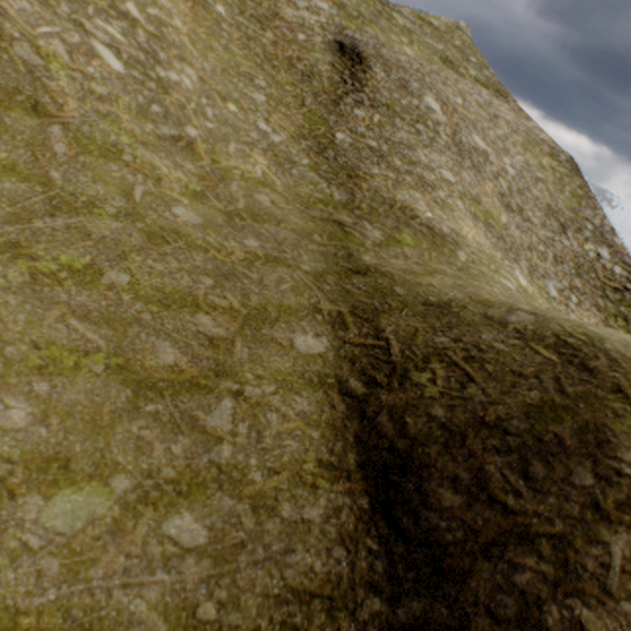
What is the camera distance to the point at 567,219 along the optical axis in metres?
46.8

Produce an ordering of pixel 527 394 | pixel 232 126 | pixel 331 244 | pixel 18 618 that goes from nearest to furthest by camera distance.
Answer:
pixel 18 618
pixel 527 394
pixel 331 244
pixel 232 126

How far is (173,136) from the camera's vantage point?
85.3 ft

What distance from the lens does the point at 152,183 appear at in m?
23.2

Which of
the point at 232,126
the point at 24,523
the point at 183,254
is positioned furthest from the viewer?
the point at 232,126

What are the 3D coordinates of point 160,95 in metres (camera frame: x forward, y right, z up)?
(26.77, -6.52, 9.51)

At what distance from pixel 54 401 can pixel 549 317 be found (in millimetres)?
15889

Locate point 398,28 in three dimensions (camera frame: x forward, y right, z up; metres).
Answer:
(58.57, 8.19, 28.17)

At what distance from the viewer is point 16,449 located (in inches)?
579

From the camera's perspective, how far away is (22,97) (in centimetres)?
2126

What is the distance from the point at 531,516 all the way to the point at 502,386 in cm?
405

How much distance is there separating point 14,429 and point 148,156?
40.5 feet

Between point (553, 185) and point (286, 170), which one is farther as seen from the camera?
point (553, 185)

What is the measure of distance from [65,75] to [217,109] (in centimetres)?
796

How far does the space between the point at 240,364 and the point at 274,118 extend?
18.3 metres

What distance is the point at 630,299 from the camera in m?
43.9

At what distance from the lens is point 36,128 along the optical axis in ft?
69.1

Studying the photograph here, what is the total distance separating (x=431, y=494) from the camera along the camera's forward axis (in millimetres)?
16456

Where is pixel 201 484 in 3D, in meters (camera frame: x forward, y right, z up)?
(16.16, -2.69, -4.04)

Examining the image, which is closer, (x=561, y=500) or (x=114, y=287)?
(x=561, y=500)

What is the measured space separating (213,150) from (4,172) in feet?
32.3

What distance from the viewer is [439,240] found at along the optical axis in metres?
29.1

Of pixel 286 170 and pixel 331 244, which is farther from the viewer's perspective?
pixel 286 170
